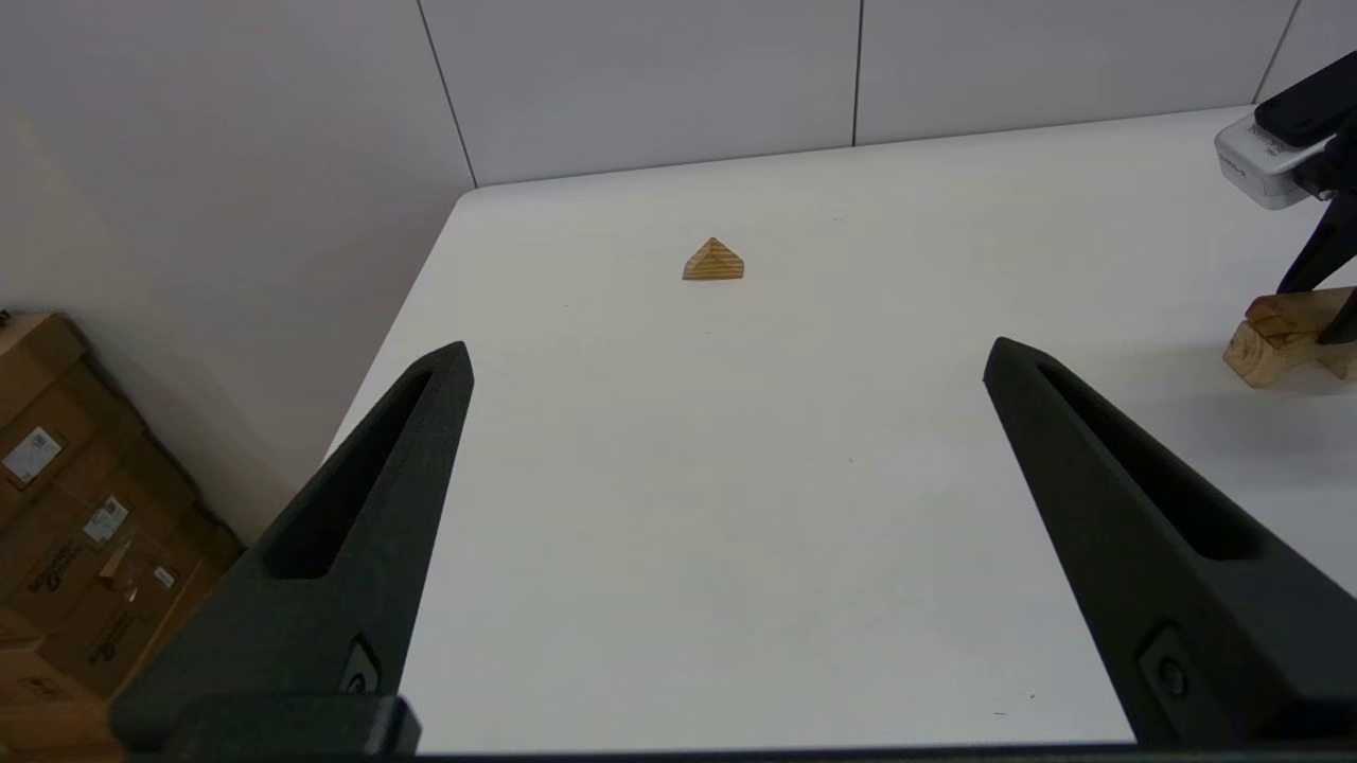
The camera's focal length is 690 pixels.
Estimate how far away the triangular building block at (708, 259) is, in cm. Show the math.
Physical size ~ 4.1 cm
Endpoints: (689, 259), (741, 259)
Apparent size = 741 - 689 = 52 px
Distance = focal length * physical size / apparent size = 690 * 4.1 / 52 = 54.4 cm
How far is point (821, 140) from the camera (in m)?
0.703
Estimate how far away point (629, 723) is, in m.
0.290
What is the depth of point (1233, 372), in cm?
41.0
